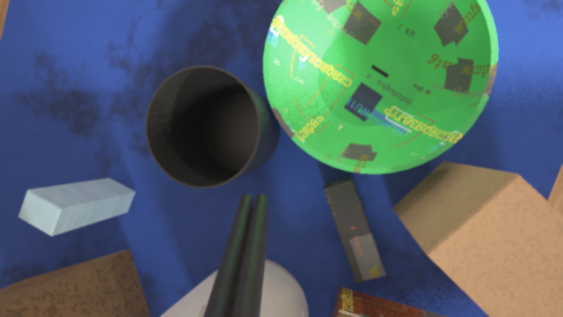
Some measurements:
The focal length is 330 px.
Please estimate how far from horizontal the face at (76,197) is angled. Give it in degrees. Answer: 90
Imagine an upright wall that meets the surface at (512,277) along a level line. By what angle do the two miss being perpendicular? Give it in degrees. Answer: 0
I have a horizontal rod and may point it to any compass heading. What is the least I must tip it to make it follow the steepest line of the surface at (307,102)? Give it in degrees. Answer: 47
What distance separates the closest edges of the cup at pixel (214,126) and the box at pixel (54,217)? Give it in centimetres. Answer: 7
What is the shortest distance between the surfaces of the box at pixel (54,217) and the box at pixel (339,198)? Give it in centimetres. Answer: 15
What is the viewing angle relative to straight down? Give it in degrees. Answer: 11
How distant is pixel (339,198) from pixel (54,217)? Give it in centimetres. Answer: 17
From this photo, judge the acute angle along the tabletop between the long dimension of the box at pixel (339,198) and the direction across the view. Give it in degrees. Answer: 71
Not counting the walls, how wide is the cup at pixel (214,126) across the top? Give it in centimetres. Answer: 6
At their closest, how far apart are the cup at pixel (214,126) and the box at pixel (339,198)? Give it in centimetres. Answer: 4
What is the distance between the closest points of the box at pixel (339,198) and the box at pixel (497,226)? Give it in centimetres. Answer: 2
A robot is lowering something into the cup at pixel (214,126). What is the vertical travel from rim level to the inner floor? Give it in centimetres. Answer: 7
